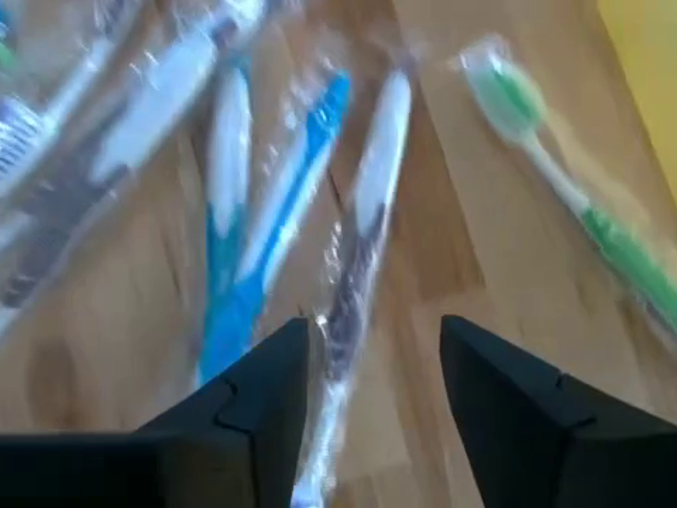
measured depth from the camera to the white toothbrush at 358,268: 15.8 cm
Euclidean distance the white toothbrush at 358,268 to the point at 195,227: 5.9 cm
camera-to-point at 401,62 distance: 17.1 cm
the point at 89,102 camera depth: 16.1 cm
